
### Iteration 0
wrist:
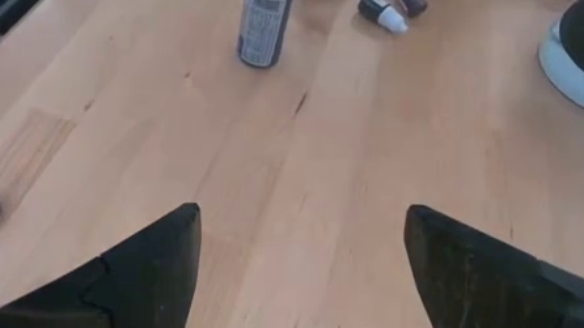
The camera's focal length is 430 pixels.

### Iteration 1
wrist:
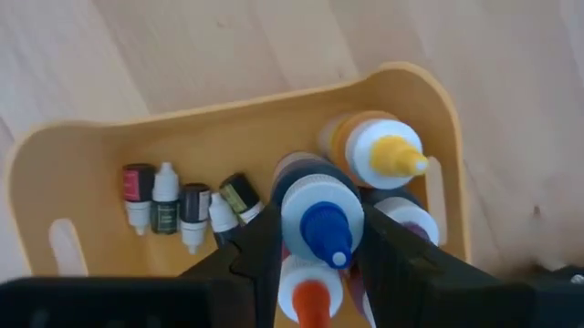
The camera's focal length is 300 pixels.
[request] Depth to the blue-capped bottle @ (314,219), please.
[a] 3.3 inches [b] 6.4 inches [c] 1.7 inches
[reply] a
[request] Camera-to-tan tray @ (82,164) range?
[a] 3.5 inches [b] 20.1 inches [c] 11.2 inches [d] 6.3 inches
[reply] d
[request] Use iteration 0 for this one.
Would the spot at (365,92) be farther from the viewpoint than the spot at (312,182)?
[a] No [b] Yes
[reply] b
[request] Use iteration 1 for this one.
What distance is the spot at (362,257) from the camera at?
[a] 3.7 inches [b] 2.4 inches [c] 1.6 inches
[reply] a
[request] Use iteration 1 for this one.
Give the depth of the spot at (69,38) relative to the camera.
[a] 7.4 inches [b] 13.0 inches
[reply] a
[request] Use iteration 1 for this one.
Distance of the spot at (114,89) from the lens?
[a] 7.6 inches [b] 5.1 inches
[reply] a
